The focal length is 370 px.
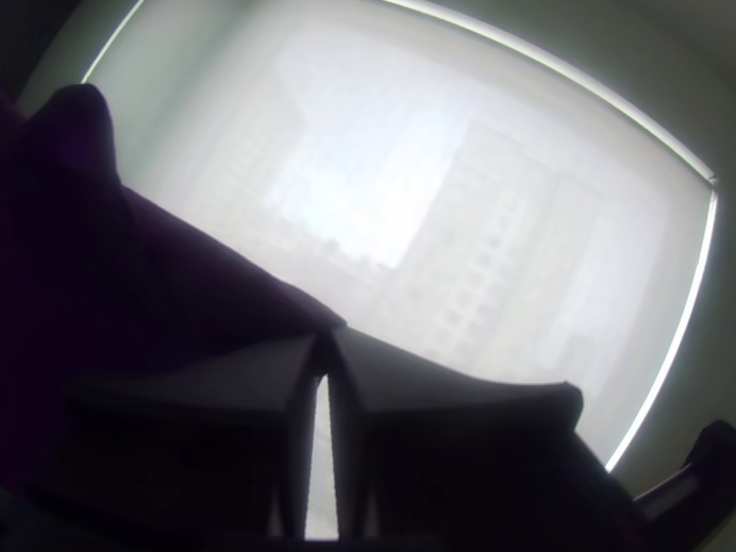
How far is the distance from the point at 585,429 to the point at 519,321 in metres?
0.334

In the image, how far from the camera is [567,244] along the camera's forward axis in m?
0.706

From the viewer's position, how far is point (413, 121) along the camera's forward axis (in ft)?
2.443

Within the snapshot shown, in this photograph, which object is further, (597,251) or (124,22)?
(124,22)

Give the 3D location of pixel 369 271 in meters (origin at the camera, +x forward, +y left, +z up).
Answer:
(0.756, -0.003, 0.009)

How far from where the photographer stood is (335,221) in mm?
765

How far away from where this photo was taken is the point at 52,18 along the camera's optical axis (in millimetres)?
839

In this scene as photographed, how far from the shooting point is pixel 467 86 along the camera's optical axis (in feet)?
2.396

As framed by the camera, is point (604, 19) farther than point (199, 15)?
No

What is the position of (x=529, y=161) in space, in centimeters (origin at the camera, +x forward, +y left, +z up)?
(71.6, -35.8, 23.9)

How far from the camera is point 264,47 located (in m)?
0.785

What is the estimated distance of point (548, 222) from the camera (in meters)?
0.712

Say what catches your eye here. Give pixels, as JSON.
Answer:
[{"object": "shirt", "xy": [28, 290]}]

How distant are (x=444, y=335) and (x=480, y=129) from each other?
1.465 ft

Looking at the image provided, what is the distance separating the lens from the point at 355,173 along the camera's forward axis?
0.760 m

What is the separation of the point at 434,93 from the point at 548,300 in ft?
1.693

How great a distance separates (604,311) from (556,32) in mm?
681

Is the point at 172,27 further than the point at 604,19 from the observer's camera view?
Yes
